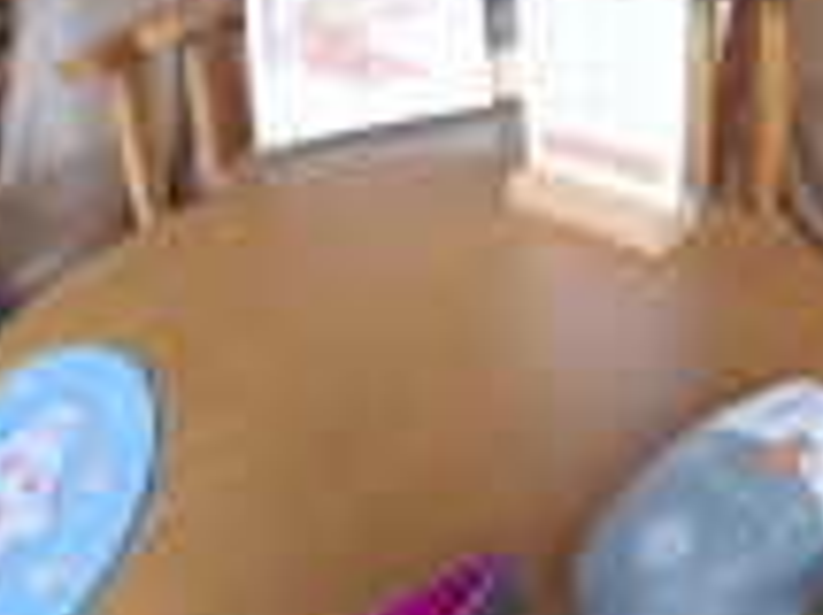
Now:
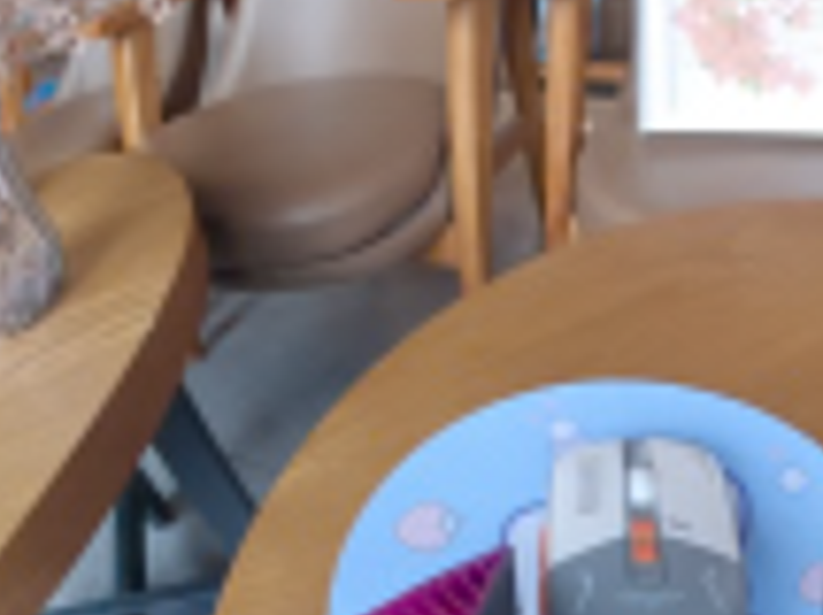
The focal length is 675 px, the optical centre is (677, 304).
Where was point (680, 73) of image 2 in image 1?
[290, 89]
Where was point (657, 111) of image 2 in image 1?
[271, 129]
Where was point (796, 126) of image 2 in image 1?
[402, 113]
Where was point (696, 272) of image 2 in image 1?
[149, 261]
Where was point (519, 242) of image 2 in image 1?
hidden
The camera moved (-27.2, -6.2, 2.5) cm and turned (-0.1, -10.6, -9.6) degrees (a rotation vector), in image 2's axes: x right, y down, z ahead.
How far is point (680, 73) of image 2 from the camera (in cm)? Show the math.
Same point in image 1: (290, 89)
Lens distortion: too large to triangulate
Depth by eye ≈ 68.6 cm
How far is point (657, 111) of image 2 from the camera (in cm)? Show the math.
Same point in image 1: (271, 129)
Lens distortion: too large to triangulate
Depth by eye ≈ 68.3 cm
